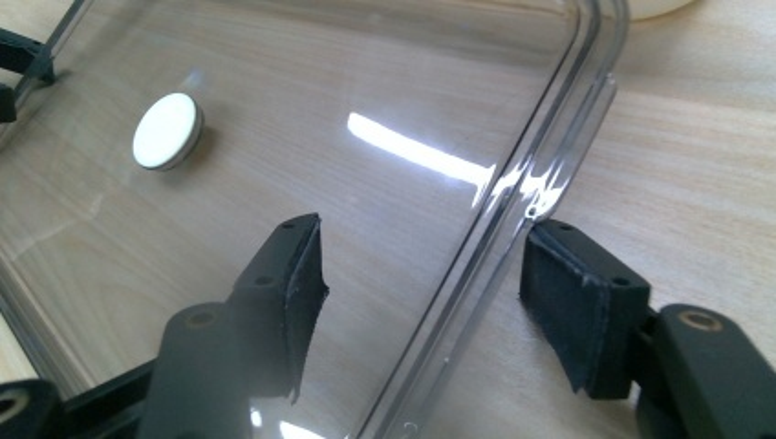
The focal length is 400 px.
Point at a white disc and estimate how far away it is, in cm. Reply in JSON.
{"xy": [169, 130], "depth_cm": 17.2}
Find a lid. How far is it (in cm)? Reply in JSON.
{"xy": [403, 114], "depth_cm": 14.7}
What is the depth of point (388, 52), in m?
0.163
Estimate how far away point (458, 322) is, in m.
0.110
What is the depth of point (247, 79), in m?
0.187
